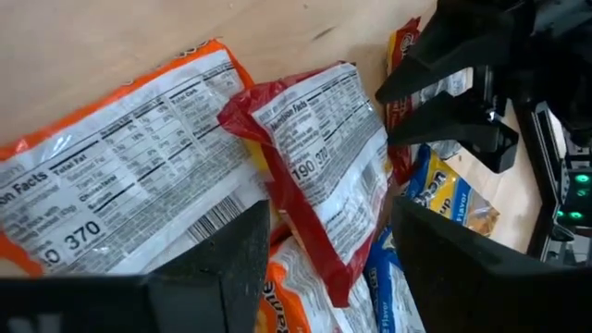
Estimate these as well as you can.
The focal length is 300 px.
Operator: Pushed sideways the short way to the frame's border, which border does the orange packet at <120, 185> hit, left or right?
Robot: left
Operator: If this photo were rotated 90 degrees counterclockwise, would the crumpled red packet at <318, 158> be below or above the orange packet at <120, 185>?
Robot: above
